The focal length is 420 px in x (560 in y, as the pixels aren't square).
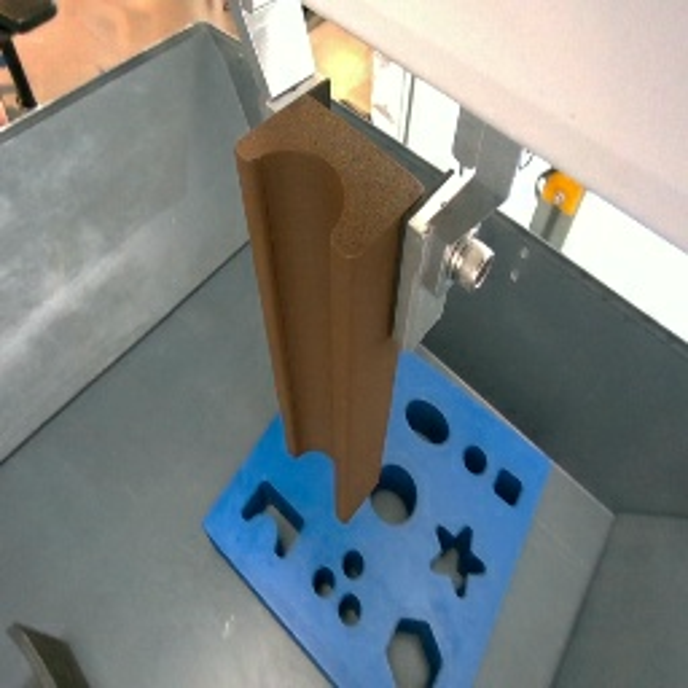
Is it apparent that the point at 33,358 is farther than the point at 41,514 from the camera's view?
Yes

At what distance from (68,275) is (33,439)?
13.9 centimetres

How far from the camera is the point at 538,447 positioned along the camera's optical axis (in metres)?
0.452

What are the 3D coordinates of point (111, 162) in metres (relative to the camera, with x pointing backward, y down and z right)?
(-0.489, -0.160, -0.264)

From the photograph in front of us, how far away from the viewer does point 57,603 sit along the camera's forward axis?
378 millimetres

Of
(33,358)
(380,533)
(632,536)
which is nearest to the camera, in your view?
(380,533)

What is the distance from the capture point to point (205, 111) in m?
0.548

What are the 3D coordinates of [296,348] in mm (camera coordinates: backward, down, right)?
(-181, 1, -17)

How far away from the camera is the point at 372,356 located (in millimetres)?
137

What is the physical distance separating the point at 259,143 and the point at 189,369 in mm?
401

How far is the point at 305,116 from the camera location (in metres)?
0.125

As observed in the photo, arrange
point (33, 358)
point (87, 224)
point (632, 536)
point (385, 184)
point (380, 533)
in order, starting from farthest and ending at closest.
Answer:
point (87, 224) → point (33, 358) → point (632, 536) → point (380, 533) → point (385, 184)

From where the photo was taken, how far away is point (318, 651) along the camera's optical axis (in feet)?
1.046

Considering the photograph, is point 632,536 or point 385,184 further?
point 632,536

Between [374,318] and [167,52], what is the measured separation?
0.532m

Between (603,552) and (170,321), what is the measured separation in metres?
0.509

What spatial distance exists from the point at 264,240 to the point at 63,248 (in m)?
0.430

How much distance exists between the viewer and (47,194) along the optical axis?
45.6 centimetres

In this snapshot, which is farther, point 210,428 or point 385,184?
point 210,428

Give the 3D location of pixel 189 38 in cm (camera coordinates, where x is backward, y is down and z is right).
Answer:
(-53.8, -29.7, -19.0)

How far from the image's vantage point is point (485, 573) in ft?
1.134

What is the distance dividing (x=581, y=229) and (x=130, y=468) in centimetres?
50.6

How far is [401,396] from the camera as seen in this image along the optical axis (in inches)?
16.49
